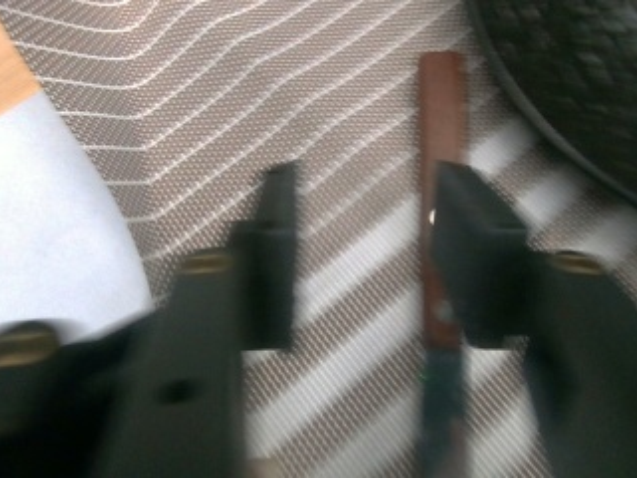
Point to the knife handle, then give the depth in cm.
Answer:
(440,98), 14.5 cm

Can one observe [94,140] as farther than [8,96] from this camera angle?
No

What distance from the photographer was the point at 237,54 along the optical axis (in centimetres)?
16.3

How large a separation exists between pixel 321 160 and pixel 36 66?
0.092m

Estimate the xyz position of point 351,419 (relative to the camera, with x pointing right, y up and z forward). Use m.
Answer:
(0.010, -0.052, 0.124)

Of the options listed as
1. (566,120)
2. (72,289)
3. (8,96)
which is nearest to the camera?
(566,120)

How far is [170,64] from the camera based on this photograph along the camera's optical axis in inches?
6.53

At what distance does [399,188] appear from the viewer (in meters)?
0.141

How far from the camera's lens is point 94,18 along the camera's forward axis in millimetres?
168

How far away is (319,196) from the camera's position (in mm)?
144

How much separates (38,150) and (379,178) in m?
0.124

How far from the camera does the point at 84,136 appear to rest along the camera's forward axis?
136 millimetres

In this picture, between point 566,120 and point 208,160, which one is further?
point 208,160

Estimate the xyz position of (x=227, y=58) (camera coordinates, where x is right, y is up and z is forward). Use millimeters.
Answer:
(-34, 68, 163)

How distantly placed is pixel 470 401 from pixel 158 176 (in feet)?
0.409

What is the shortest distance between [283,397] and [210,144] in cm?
8.9

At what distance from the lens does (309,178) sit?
0.481 ft

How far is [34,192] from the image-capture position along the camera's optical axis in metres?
0.157
